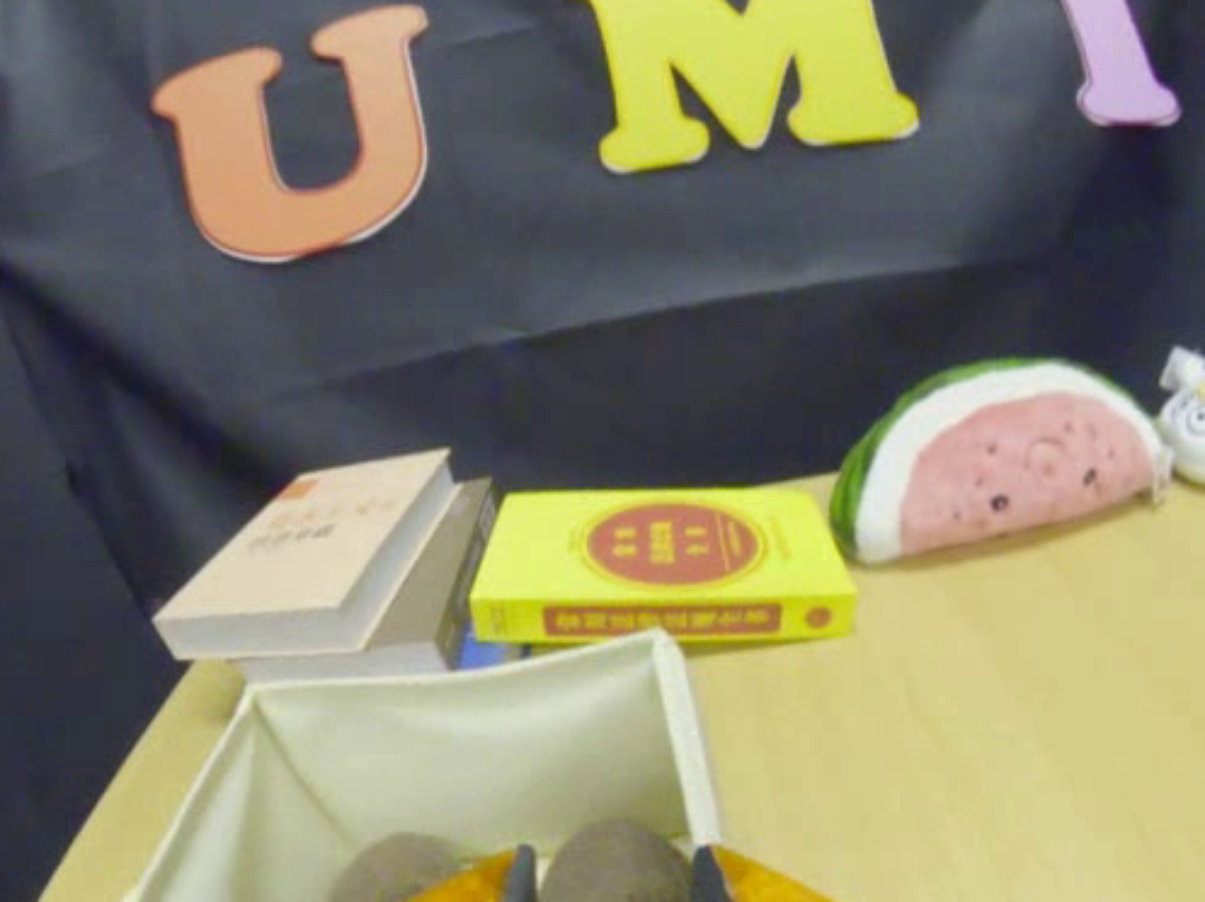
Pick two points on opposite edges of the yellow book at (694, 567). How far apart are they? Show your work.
Actual size ≈ 25.2 cm
Opposite edges: (481, 567), (844, 567)
Apparent size = 844 - 481 = 363 px
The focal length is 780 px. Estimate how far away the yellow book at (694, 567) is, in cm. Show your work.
Depth = focal length * actual size / apparent size = 780 * 25.2 / 363 = 54.1 cm
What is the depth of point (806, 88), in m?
0.697
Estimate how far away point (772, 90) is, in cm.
69.9
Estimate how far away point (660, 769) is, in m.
0.309
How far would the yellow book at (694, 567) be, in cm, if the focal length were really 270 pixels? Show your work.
Depth = focal length * actual size / apparent size = 270 * 25.2 / 363 = 18.7 cm
